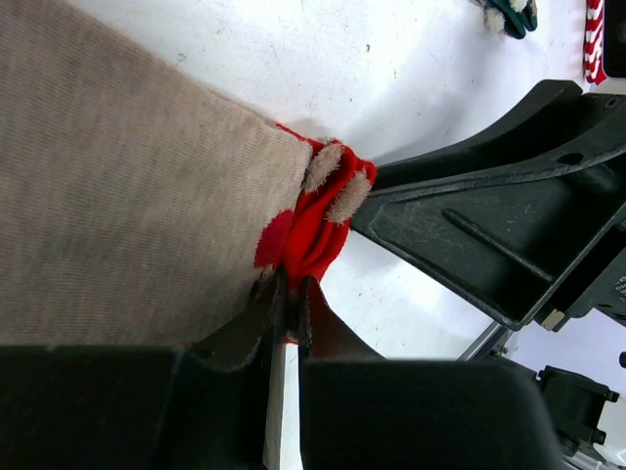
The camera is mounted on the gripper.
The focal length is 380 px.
Comparing how far pixel (132, 162) and pixel (545, 373) are from the camera, the farther is pixel (545, 373).
The z-distance from the camera to pixel (435, 311) is 12.9 in.
Pixel (601, 191) is at a depth of 5.4 in.
In this image, the depth of pixel (267, 210) is roughly 5.1 in.
